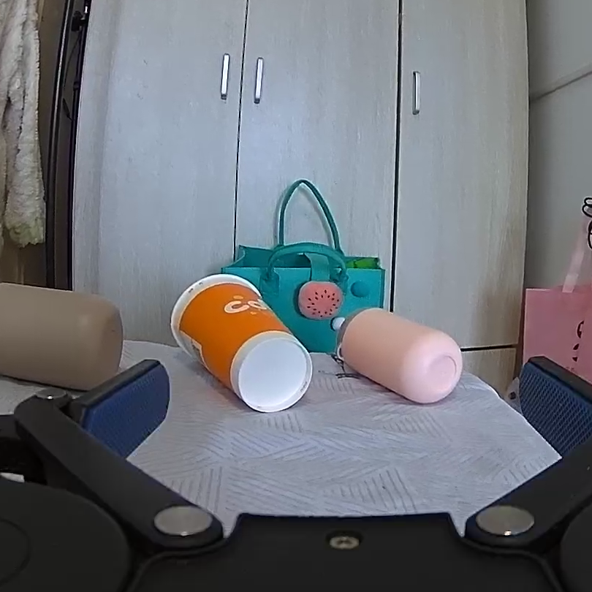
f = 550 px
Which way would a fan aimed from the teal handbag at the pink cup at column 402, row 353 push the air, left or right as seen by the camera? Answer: right
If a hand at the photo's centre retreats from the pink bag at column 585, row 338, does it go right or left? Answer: left
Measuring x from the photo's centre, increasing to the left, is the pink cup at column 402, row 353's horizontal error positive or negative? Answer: negative
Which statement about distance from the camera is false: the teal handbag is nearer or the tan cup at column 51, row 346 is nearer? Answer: the teal handbag is nearer
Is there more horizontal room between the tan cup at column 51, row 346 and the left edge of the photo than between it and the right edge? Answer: no
